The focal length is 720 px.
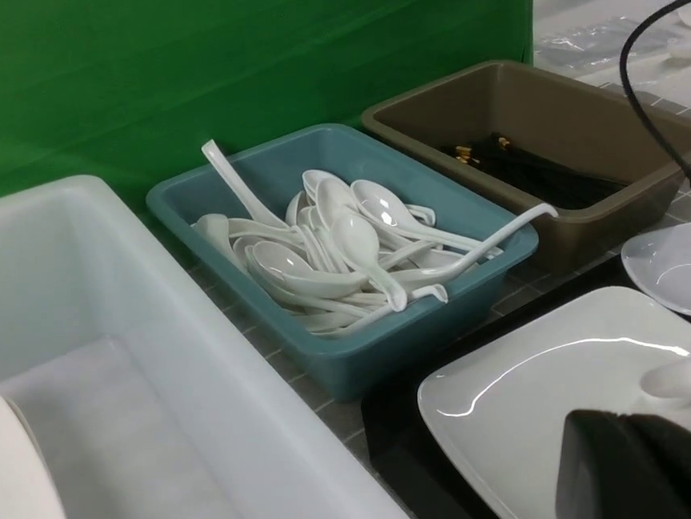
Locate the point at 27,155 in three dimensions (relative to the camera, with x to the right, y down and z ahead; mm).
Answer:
(-265, -86, 609)

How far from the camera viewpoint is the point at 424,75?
0.845m

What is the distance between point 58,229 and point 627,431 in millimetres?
559

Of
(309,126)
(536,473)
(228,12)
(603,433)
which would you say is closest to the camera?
(603,433)

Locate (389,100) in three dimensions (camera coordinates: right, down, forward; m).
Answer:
(0.048, -0.177, 0.806)

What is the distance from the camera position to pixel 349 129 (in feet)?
2.486

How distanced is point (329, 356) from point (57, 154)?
313 millimetres

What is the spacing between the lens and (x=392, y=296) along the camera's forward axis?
1.715 ft

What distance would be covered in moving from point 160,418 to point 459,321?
24.9 centimetres

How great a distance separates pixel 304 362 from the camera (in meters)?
0.548

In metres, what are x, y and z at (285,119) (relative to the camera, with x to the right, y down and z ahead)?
(-0.062, -0.145, 0.751)

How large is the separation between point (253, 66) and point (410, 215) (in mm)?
211

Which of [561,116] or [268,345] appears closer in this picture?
[268,345]

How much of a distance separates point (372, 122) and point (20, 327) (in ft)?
1.310

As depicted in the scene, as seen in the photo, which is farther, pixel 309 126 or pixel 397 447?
pixel 309 126

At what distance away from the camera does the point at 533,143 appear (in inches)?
34.16

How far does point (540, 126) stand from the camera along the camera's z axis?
85.4 cm

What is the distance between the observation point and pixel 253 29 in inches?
26.94

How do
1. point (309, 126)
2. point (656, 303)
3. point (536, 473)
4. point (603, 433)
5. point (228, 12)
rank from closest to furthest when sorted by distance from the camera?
1. point (603, 433)
2. point (536, 473)
3. point (656, 303)
4. point (228, 12)
5. point (309, 126)

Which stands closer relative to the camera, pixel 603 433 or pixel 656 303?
pixel 603 433

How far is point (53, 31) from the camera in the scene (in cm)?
58.1

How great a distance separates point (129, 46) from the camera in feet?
2.036

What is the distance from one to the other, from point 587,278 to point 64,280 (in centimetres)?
45.8
